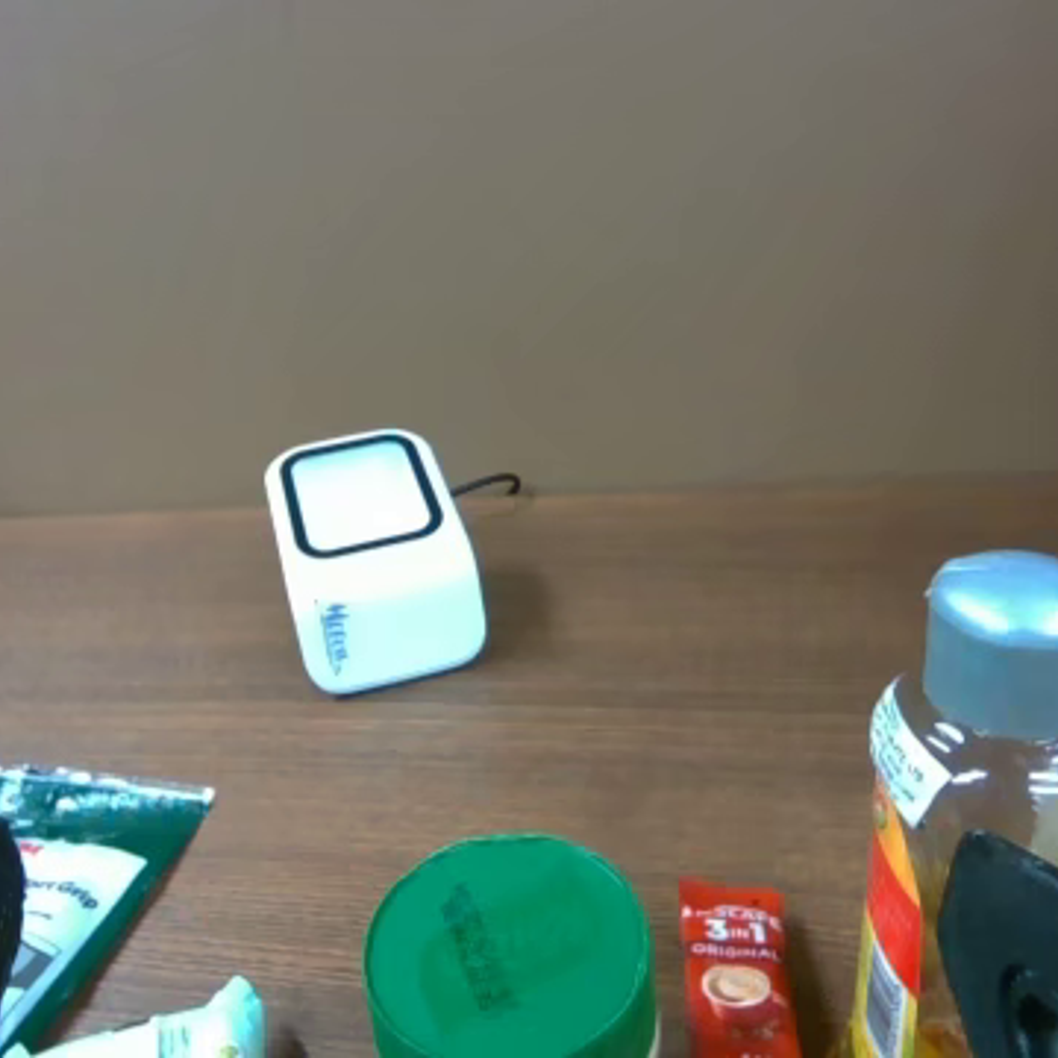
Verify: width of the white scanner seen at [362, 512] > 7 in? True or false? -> false
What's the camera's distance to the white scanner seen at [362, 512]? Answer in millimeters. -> approx. 466 mm
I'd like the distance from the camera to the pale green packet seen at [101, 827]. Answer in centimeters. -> approx. 38.4 cm
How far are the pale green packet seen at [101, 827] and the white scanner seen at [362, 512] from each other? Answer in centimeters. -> approx. 18.0 cm
